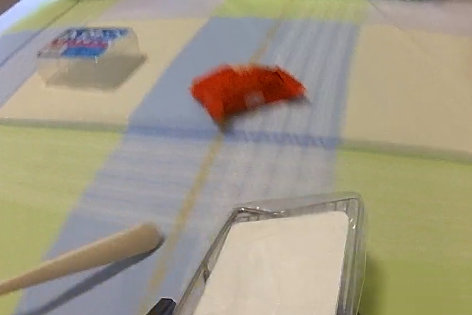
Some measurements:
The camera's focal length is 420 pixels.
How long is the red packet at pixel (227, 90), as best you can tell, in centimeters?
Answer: 6.2 centimeters
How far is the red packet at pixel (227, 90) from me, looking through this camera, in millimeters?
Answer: 252 millimeters
